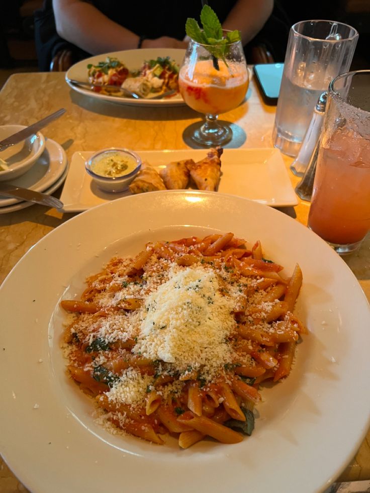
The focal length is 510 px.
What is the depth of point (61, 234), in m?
0.504
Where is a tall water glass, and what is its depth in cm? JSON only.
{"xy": [309, 76], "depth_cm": 61.8}
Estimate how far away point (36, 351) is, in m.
0.430
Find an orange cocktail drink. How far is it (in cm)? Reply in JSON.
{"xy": [213, 86], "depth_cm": 62.6}
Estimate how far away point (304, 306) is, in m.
0.461
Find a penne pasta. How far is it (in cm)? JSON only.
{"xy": [183, 337], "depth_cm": 42.5}
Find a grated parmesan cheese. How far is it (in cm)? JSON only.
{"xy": [188, 322], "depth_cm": 43.2}
